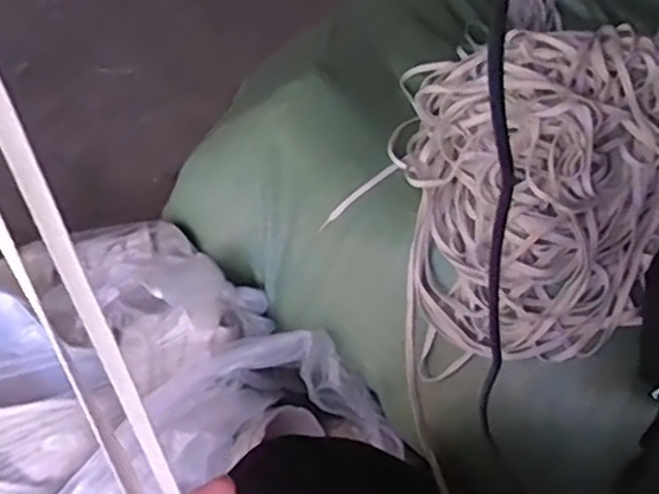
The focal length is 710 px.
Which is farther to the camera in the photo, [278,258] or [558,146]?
[278,258]

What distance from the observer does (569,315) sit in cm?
66.7

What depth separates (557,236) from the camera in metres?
0.669

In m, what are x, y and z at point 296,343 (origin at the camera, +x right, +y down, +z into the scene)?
(-0.035, 0.104, 0.770)

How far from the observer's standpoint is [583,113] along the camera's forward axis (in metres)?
0.676

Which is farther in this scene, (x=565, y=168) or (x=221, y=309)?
(x=221, y=309)

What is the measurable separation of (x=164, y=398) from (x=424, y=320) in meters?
0.297

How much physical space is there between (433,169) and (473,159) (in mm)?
53

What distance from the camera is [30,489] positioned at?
75.6 centimetres

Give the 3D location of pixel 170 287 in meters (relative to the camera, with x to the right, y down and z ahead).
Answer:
(-0.164, 0.042, 0.751)

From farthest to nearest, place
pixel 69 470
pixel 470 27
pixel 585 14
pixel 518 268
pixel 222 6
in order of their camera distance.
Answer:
pixel 222 6
pixel 585 14
pixel 470 27
pixel 69 470
pixel 518 268

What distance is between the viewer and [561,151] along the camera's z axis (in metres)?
0.686

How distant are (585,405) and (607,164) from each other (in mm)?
245

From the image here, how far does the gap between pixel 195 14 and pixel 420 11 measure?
124.8 centimetres

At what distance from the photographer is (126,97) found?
1.505 metres

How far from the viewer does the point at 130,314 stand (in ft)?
2.669

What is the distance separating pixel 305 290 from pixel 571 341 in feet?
1.054

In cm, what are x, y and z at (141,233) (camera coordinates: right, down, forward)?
(-23.7, -1.7, 91.8)

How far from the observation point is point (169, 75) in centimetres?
145.9

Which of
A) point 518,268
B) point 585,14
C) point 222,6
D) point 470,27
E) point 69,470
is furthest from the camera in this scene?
point 222,6

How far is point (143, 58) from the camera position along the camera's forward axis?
1.457 meters

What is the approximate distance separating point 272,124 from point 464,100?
23.0cm

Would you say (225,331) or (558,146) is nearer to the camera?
(558,146)
